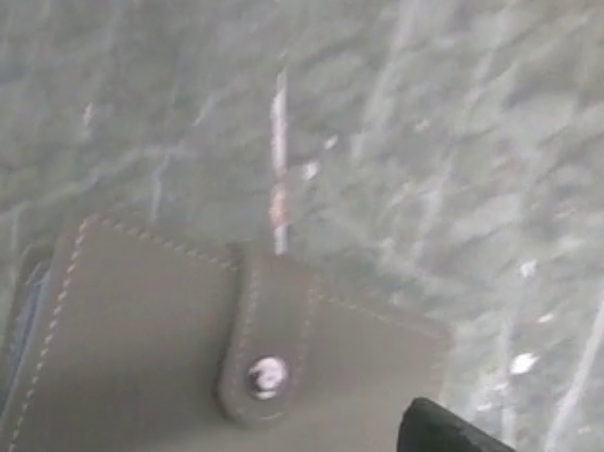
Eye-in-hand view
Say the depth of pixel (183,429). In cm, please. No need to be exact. The camera is 18 cm from pixel (183,429).
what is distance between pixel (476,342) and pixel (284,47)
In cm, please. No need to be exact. 10 cm
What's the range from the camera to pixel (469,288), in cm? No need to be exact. Its depth is about 25 cm.
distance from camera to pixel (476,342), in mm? The camera is 251 mm from pixel (476,342).
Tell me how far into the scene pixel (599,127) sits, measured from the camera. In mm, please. It's 267 mm away.
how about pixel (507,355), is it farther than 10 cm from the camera yes
